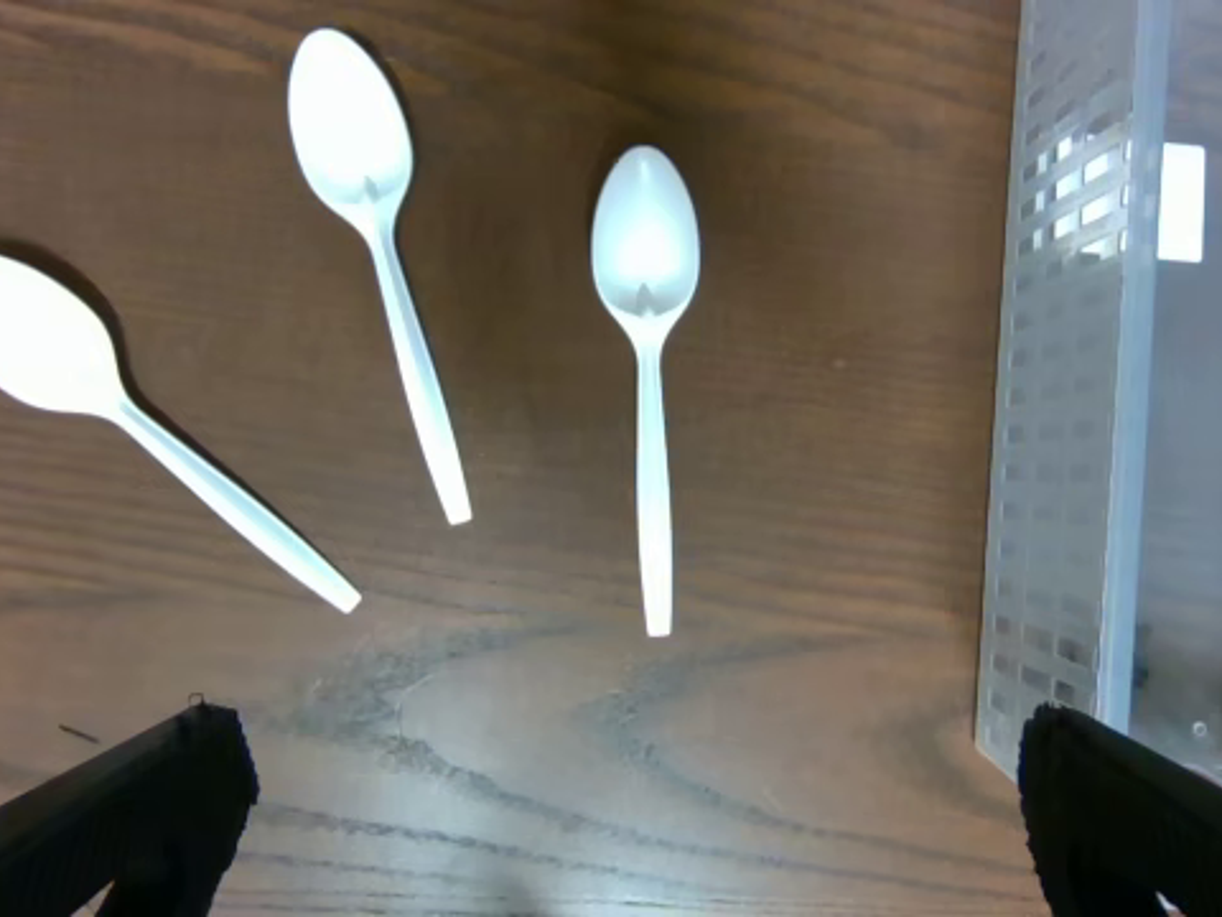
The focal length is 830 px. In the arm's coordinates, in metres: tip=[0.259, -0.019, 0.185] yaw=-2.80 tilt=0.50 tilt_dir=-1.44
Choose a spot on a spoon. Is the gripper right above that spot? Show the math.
Spoon: pixel (26, 332)
Going straight down, the gripper lands at: (555, 575)
Error right in the image ≈ -0.175 m
Error up in the image ≈ 0.079 m
Image right, in the arm's axes = (cos(yaw), sin(yaw)) = (cos(-2.80), sin(-2.80)) = (-0.942, -0.335)
Image up, in the arm's axes = (-sin(yaw), cos(yaw)) = (0.335, -0.942)
Move = error right · image right + error up · image up = -0.175 · (-0.942, -0.335) + 0.079 · (0.335, -0.942) = (0.191, -0.016) m
Goal = tip + move = (0.259, -0.019) + (0.191, -0.016) = (0.450, -0.035) m
Distance to move = √(0.191² + (-0.016)²) = 0.192 m
Lined up (within 0.02 m)? 0.192 ≥ 0.02, so no
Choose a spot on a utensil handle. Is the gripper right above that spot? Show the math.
Utensil handle: pixel (253, 520)
Going straight down, the gripper lands at: (555, 575)
Error right in the image ≈ -0.103 m
Error up in the image ≈ 0.018 m
Image right, in the arm's axes = (cos(yaw), sin(yaw)) = (cos(-2.80), sin(-2.80)) = (-0.942, -0.335)
Image up, in the arm's axes = (-sin(yaw), cos(yaw)) = (0.335, -0.942)
Move = error right · image right + error up · image up = -0.103 · (-0.942, -0.335) + 0.018 · (0.335, -0.942) = (0.103, 0.018) m
Goal = tip + move = (0.259, -0.019) + (0.103, 0.018) = (0.362, -0.001) m
Distance to move = √(0.103² + 0.018²) = 0.105 m
Lined up (within 0.02 m)? 0.105 ≥ 0.02, so no
